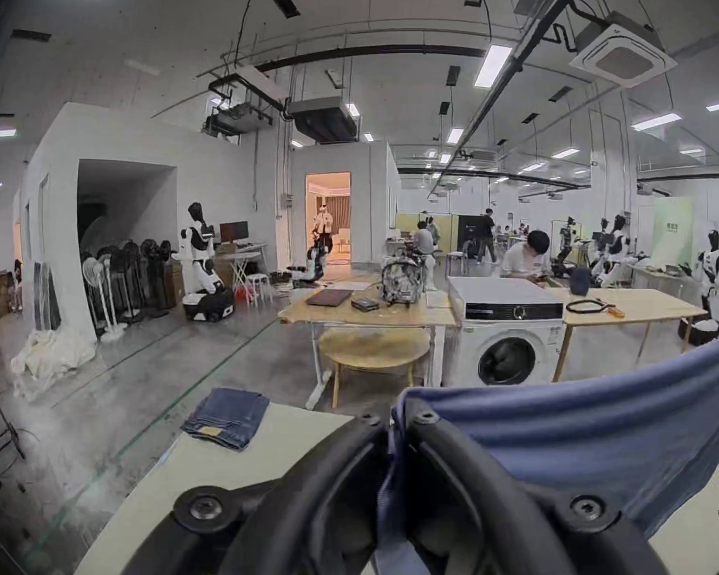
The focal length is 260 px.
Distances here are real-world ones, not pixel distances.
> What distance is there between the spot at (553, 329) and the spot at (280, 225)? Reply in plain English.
Just about 19.2ft.
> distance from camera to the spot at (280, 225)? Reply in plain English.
Somewhere near 19.6ft.
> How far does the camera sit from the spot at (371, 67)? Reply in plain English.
17.0ft from the camera.
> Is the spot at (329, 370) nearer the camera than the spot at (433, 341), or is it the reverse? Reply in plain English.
Going with the spot at (433, 341).
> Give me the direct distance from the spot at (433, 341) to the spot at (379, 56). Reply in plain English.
That's roughly 21.5ft.
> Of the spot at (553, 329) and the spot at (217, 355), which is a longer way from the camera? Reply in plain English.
The spot at (217, 355) sits farther back.
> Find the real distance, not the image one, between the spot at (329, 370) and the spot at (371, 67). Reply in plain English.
It's about 22.8ft.
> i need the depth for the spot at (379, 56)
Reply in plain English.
Its depth is about 15.4ft.
